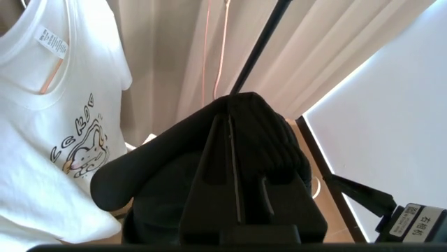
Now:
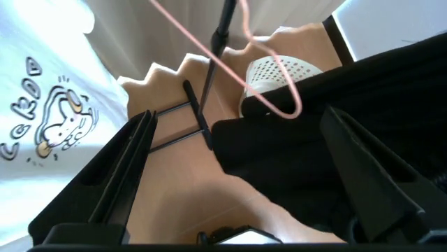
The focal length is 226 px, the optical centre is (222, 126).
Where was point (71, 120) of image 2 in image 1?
[95, 149]
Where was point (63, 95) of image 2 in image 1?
[97, 127]
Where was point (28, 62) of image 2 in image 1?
[90, 96]
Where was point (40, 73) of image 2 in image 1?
[92, 105]
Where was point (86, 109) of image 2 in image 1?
[104, 146]
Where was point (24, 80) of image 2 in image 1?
[85, 106]
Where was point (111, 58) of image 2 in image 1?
[123, 115]
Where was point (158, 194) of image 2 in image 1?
out of view
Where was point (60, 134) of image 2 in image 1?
[82, 158]
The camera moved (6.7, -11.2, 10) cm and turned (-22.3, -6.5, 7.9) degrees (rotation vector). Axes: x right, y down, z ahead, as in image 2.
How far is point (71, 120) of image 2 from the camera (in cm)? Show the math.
In image 1: (95, 149)
Lens distortion: small
Corrected for the turn = (95, 149) rotated by (22.3, 6.5, -7.9) degrees = (123, 76)
Shift in x = 123 - 71 = 52 px
Pixels from centre = 123 - 222 = -99 px
Depth = (focal length * move right - pixels from centre * move ahead) / shift = (226 * 6.7 - (-99) * 10) / 52 = (1514.2 - (-990)) / 52 = 2504.2 / 52 = 48.2 cm
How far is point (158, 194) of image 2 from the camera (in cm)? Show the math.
In image 1: out of view, so can't triangulate
Depth: about 113.6 cm
